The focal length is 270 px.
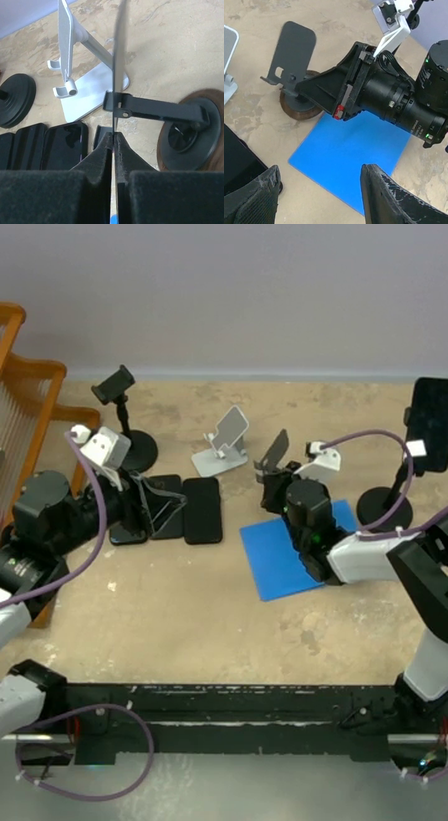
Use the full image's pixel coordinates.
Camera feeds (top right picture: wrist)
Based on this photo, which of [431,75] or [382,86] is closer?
[431,75]

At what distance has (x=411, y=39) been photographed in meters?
0.76

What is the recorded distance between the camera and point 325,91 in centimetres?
36.8

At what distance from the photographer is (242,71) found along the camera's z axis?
0.50 m

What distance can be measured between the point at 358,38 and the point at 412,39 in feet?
0.59

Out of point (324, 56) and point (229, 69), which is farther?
point (324, 56)

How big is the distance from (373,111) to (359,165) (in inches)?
6.04

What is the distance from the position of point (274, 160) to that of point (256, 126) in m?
0.07

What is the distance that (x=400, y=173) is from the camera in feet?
1.59

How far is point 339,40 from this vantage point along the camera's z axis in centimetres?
65.2

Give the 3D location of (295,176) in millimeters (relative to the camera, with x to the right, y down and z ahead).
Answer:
(-63, 102, 417)

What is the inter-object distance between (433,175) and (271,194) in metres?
0.45

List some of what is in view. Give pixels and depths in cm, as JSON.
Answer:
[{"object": "dark stand", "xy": [293, 47], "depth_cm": 39.6}, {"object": "blue mat", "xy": [352, 157], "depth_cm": 46.8}]

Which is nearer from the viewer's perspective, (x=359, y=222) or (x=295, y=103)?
(x=359, y=222)

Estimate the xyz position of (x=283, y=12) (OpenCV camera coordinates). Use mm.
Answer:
(-123, -232, 643)

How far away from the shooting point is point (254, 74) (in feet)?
1.67

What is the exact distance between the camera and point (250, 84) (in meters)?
0.49

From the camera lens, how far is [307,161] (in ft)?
1.44
